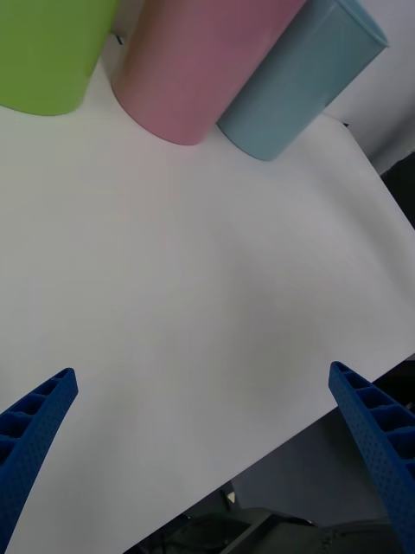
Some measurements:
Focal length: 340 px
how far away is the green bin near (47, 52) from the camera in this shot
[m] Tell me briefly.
Around 0.287 metres.
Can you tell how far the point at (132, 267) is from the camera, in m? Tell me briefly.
0.304 metres.
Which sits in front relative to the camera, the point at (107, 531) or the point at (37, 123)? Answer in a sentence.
The nearer one is the point at (107, 531).
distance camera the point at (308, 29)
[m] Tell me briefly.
Approximately 0.443 metres.
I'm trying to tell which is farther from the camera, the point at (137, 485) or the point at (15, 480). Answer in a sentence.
I'd go with the point at (137, 485).
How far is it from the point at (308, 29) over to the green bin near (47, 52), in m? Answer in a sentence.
I'd say 0.340 metres.
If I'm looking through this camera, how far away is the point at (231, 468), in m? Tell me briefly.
About 0.259 metres.
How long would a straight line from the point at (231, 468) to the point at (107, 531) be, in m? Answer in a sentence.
They're about 0.101 metres apart.
